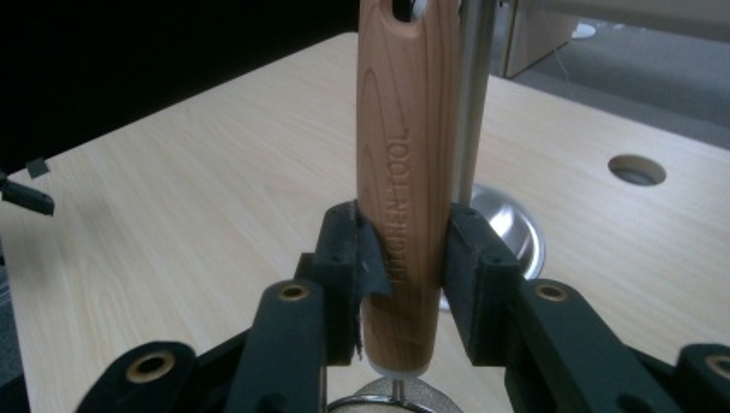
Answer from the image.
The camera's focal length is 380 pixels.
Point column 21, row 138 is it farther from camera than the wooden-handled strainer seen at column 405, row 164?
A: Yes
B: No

A

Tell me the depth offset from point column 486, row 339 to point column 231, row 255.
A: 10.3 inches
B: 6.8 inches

A

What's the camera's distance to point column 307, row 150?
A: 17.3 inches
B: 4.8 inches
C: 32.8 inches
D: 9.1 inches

A

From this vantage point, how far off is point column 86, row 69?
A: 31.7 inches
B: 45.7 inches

A

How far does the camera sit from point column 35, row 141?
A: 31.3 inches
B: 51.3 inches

A

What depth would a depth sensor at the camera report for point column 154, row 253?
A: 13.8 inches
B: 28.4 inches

A

